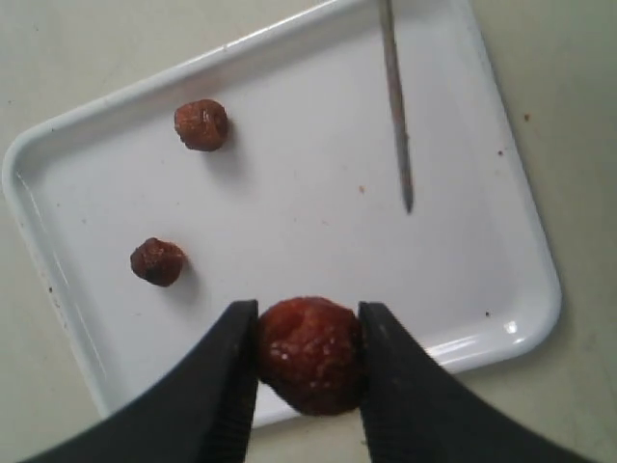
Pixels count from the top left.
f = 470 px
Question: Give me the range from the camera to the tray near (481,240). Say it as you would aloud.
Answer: twenty-four centimetres

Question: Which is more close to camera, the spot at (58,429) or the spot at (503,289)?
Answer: the spot at (503,289)

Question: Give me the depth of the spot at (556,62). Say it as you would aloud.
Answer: twenty-two centimetres

